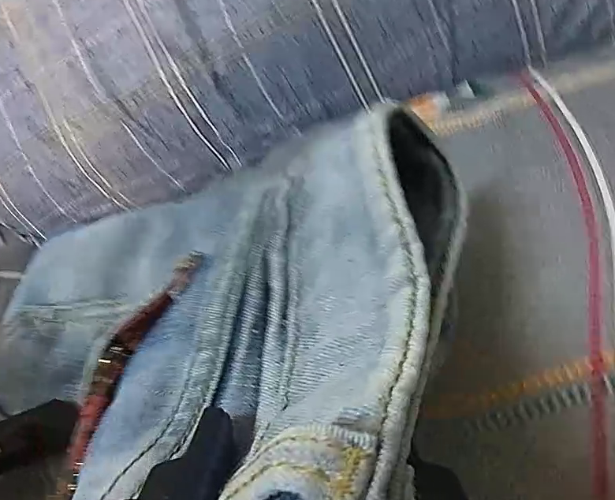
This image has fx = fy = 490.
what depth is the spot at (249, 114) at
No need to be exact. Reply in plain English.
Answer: Close to 16 inches.
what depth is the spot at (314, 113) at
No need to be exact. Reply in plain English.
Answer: Close to 16 inches.
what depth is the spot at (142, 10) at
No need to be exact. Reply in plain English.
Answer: Close to 15 inches.
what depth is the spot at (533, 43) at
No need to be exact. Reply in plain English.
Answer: Close to 13 inches.
